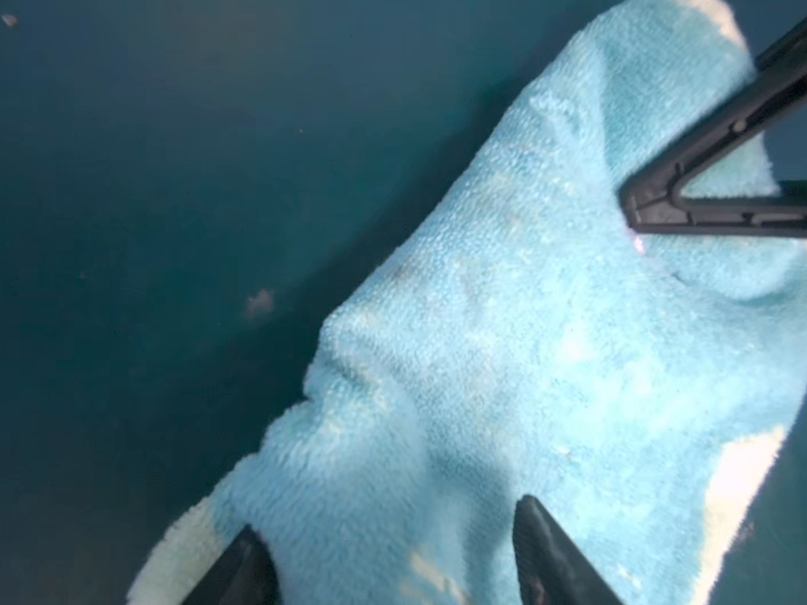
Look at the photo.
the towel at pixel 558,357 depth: 108 mm
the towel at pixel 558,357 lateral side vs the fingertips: Right
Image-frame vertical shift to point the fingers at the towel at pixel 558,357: Up
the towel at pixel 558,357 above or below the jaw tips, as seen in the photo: Above
